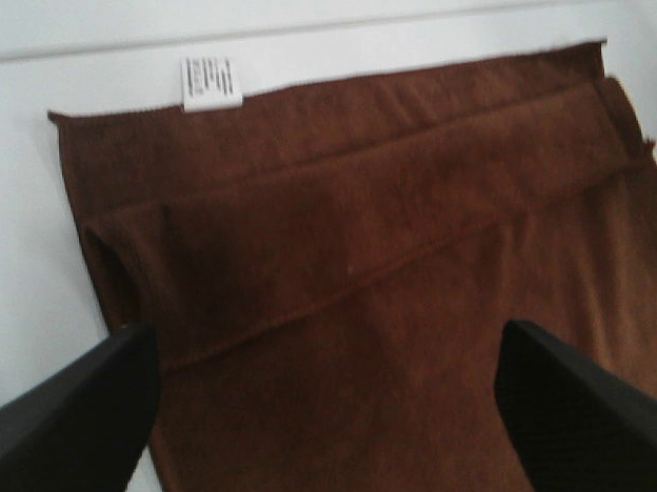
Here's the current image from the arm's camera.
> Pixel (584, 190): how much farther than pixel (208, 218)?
about 3.4 inches
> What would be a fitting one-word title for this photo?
Cloth
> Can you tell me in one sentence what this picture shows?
A reddish-brown cloth with its top part folded over lies on a white surface, with a small white tag at its upper edge and dark gripper fingers at the bottom corners.
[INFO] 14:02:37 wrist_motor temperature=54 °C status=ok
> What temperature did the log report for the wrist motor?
54 °C
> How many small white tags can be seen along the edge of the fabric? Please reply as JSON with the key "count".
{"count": 1}
